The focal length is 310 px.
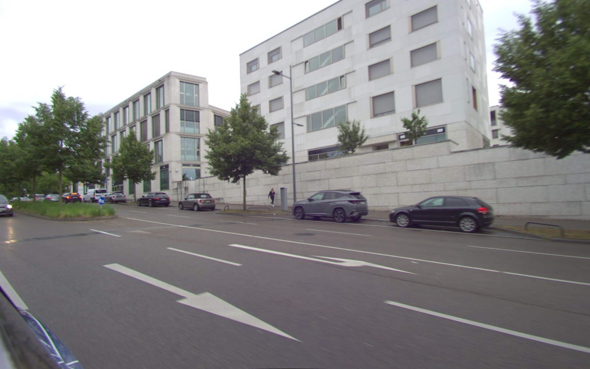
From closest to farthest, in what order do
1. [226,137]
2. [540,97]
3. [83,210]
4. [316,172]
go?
[540,97] → [83,210] → [226,137] → [316,172]

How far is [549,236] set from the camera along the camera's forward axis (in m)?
10.5

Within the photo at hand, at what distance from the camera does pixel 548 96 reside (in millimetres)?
9944

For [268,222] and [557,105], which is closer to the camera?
[557,105]

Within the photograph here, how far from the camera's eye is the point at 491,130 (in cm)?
3217

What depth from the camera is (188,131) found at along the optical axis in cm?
4436

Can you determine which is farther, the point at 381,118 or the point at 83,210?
the point at 381,118

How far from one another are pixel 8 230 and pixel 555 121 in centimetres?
2084

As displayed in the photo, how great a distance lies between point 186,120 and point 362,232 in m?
38.2

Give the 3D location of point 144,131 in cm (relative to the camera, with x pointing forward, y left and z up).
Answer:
(4908, 2334, 812)

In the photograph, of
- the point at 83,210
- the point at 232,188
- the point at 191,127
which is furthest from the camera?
the point at 191,127

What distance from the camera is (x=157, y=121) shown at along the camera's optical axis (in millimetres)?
46097

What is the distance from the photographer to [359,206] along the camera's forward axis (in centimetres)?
1547

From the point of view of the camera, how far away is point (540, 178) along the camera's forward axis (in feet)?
53.4

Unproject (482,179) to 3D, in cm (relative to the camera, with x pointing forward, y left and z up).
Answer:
(1799, -1129, 24)

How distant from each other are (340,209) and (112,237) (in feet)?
33.6

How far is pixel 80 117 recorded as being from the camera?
22597 mm

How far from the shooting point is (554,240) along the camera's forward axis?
10.1m

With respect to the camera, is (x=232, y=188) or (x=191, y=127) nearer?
(x=232, y=188)

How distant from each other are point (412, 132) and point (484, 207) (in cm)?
1084

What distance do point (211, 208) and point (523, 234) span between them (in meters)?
20.6

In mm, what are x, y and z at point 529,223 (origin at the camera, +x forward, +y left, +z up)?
(13966, -10912, -1771)

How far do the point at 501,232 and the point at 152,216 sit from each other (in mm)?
18564
